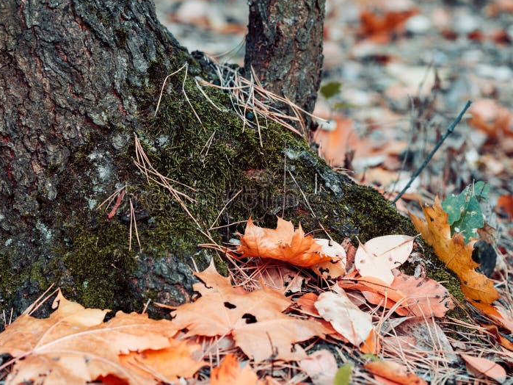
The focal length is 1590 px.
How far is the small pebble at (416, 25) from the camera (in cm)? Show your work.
Opposite edges: (405, 25), (431, 25)
Physical size ≈ 5.4 cm
Size in the image = 431 - 405 = 26 px
Distance from the camera = focal length × physical size / size in the image = 1590 × 5.4 / 26 = 330.2 cm
